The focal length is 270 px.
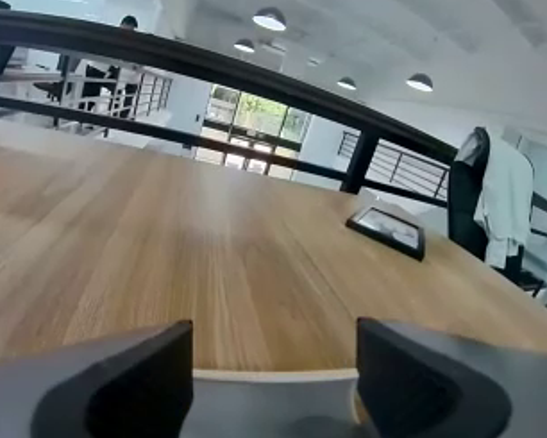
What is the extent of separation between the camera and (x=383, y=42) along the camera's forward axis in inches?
187.56

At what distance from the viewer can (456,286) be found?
1.248 ft

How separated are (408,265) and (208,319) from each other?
34.1 cm

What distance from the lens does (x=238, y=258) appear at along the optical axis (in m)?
0.294

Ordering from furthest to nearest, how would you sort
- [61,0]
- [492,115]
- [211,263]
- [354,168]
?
[492,115], [61,0], [354,168], [211,263]

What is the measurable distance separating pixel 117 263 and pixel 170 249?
59 mm

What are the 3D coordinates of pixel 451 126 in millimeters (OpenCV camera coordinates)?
(3818, -1919, 4921)

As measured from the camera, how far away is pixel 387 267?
381 mm

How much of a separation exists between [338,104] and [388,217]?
0.374 m

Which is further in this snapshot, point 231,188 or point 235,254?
point 231,188

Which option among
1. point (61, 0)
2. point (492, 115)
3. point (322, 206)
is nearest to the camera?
point (322, 206)

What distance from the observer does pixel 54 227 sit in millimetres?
226

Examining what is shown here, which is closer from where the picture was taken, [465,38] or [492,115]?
[465,38]

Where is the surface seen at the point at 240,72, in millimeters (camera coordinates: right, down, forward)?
(-89, -386, 645)

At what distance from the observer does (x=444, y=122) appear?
5.096m

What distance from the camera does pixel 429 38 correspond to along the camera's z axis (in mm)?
4033

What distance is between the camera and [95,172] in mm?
370

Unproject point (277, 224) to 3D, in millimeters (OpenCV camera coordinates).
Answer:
(7, 8, 414)

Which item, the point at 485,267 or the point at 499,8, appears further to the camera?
the point at 499,8

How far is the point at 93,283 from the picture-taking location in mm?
190

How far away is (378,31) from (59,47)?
5.848 metres

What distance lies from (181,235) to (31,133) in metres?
0.451

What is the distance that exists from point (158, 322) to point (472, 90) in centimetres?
647.8
